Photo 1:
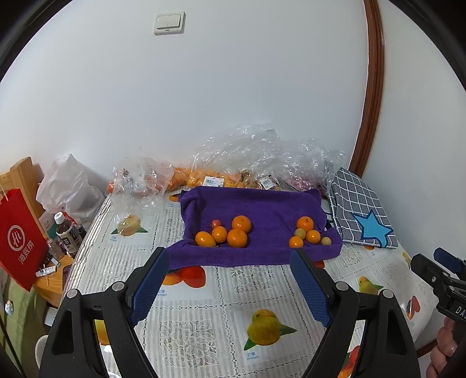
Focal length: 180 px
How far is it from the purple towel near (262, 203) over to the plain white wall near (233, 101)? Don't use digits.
thirteen inches
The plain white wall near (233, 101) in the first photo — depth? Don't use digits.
twenty inches
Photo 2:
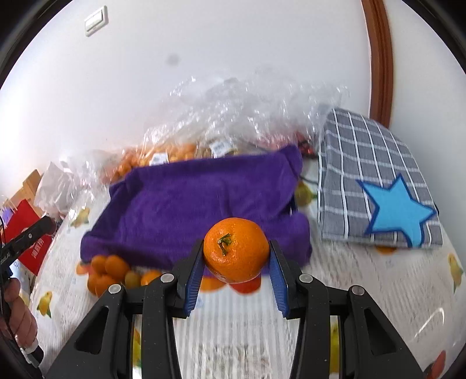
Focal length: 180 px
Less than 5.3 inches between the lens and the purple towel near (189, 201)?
nope
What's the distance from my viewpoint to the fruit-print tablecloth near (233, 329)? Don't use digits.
six inches
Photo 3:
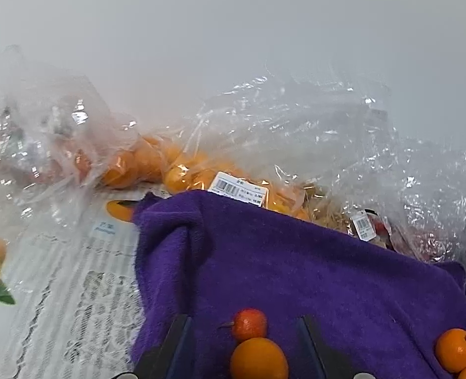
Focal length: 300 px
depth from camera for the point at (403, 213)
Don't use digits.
fourteen inches
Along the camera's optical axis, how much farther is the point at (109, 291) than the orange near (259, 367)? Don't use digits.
two inches
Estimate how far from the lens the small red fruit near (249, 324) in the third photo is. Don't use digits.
seven inches
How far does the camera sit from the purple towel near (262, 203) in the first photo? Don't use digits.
nineteen inches
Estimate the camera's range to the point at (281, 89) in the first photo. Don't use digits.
twenty inches
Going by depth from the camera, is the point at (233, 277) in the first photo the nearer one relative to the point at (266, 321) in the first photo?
nope
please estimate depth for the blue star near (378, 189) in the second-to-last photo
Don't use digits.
nine inches
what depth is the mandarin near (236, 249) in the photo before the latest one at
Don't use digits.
four inches
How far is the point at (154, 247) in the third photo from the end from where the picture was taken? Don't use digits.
thirteen inches
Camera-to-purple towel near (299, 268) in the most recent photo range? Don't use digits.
eleven inches
